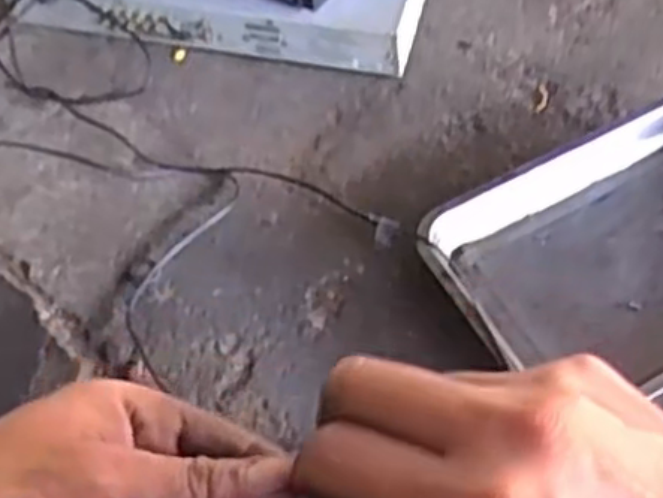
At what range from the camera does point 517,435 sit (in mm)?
247

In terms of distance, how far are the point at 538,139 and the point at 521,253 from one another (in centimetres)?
15.0

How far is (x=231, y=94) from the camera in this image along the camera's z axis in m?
1.090

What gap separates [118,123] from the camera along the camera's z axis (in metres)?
1.066

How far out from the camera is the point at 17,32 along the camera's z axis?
1136 mm

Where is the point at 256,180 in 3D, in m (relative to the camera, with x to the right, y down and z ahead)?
(-0.069, -0.064, 1.010)

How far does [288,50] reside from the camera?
109.6cm

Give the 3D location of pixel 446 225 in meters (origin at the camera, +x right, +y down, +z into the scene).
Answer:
(0.107, -0.022, 0.914)

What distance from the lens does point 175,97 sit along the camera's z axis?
1087 millimetres

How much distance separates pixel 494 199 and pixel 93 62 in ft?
1.500

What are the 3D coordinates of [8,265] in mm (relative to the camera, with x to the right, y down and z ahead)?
(-287, 20, 961)

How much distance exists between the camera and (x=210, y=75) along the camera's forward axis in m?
1.111

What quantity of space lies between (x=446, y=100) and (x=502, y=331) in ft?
0.963

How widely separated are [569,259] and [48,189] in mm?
504

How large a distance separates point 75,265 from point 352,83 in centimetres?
35.0

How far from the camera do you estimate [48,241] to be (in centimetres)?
98.1

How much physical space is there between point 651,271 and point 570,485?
2.306ft

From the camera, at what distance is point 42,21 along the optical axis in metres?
1.133
